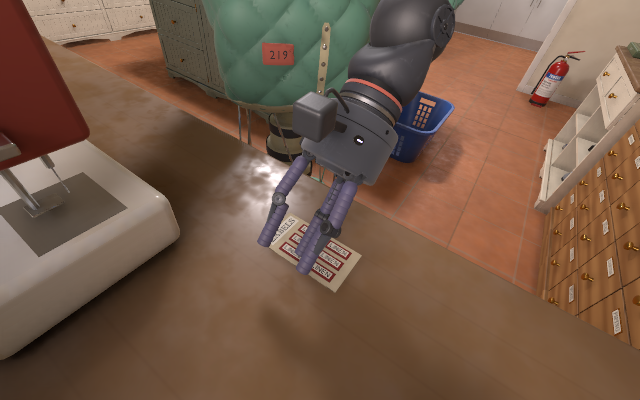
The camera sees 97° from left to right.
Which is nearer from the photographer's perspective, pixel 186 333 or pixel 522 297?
pixel 186 333

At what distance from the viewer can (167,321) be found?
263mm

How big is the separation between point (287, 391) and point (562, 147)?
2.528 meters

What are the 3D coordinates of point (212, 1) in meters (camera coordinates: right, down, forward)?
(-0.206, -0.381, 0.545)

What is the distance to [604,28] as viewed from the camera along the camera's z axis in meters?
2.458

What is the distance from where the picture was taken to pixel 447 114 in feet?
5.977

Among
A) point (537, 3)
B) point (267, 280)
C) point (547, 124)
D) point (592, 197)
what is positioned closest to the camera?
point (267, 280)

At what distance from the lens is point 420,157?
1.921m

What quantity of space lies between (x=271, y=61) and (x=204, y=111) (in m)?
1.708

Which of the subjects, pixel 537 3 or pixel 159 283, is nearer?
pixel 159 283

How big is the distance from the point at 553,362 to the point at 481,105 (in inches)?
114.40

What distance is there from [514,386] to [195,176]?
436 mm

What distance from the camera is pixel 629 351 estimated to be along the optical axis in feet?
0.940

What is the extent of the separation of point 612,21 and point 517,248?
252.0 centimetres

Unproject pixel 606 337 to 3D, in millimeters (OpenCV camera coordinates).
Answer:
(298, 143, 295)

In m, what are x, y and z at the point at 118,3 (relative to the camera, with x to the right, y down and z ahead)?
(-1.997, -1.947, 2.809)

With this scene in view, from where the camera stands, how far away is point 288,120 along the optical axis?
83.0 centimetres

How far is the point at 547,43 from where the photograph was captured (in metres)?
2.703

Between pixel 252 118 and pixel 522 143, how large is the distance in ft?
6.818

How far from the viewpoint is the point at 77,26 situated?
2.640m

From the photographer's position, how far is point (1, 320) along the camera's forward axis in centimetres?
20.6

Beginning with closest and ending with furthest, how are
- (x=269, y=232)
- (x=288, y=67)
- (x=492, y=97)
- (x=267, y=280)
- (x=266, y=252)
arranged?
(x=269, y=232) → (x=267, y=280) → (x=266, y=252) → (x=288, y=67) → (x=492, y=97)

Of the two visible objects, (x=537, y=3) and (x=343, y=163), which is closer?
(x=343, y=163)
